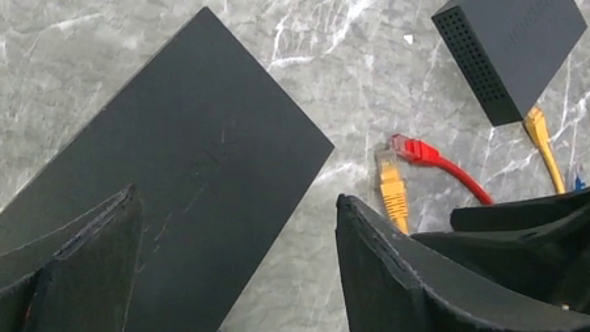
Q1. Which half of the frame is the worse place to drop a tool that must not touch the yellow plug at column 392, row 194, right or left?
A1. right

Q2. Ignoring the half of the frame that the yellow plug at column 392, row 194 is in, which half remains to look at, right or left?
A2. left

